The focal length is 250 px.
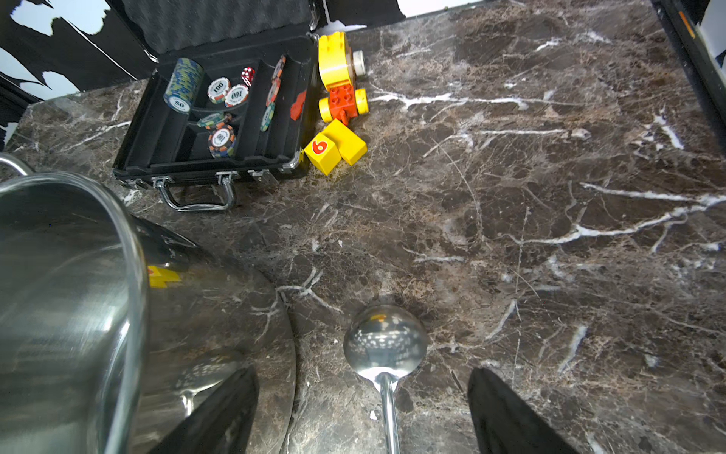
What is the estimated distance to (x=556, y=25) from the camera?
1.026ft

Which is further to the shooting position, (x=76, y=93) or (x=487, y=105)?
(x=76, y=93)

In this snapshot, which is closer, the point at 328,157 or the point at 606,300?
the point at 606,300

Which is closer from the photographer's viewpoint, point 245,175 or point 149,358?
point 149,358

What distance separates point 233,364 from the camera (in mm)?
162

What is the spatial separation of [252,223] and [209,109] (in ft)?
0.625

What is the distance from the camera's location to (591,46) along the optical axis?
293mm

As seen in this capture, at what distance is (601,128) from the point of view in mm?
260

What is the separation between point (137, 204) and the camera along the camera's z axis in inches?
14.91

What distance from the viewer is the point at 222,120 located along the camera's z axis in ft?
1.143

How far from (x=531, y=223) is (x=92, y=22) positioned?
2.355 ft

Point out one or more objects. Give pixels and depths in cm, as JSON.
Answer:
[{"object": "spoon", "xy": [386, 341], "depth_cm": 20.7}]

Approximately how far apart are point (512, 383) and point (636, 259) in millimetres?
147

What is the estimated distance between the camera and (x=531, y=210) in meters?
0.250

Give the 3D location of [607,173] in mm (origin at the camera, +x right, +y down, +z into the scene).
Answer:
(240, -53, 245)

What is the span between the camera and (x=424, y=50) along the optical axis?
34.6cm

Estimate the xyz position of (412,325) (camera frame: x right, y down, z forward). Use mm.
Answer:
(46, 75, 220)

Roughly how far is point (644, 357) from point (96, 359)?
51.1 centimetres
